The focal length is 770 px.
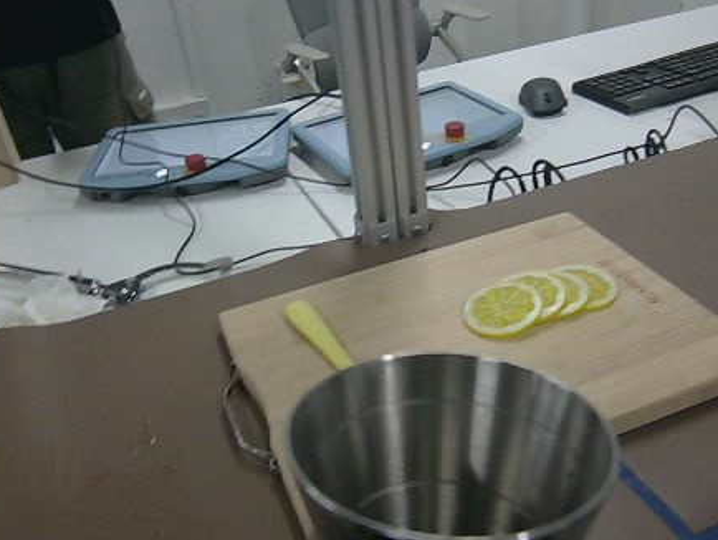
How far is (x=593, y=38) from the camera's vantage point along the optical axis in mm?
1507

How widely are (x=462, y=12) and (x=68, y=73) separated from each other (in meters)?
1.20

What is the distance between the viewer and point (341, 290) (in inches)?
24.55

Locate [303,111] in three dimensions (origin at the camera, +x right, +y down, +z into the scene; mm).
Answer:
(-91, -259, 1263)

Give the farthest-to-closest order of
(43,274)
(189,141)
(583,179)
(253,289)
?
(189,141) > (43,274) > (583,179) > (253,289)

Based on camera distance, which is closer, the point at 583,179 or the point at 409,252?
the point at 409,252

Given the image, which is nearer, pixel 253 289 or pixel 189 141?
pixel 253 289

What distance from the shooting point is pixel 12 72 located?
1427 mm

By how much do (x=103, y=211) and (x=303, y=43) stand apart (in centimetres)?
122.6

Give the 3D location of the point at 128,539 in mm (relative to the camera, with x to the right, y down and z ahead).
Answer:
(-136, 158, 456)

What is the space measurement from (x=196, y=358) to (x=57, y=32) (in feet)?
3.48

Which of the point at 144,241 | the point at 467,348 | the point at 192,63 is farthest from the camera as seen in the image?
the point at 192,63

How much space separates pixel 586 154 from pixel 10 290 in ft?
2.50

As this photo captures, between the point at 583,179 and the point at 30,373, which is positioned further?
the point at 583,179

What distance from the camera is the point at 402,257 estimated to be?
2.213ft

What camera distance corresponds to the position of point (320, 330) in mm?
572

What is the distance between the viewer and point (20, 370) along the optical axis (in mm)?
603

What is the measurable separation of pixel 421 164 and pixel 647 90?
0.69 m

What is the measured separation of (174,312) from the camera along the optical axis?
2.132ft

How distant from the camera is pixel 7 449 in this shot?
53.0cm

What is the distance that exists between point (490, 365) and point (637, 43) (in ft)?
4.61

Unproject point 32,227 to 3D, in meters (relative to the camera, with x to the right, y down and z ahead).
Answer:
(-0.440, -0.057, 1.048)

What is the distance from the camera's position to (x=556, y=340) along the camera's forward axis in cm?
54.3
